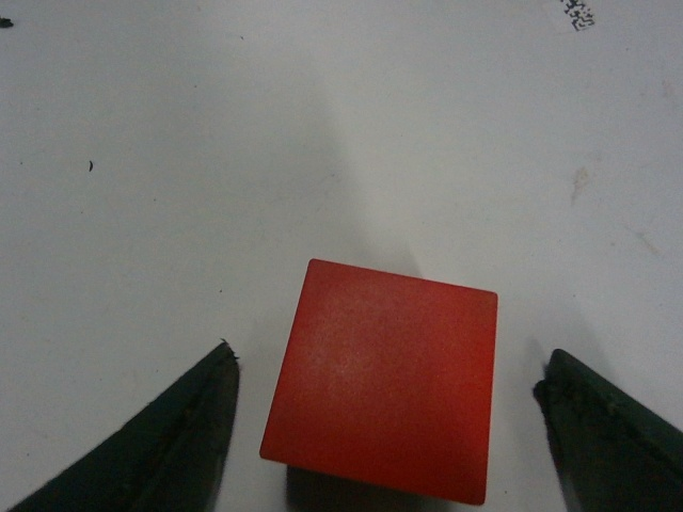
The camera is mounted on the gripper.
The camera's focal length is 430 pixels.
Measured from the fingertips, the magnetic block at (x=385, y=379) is 22 mm away.
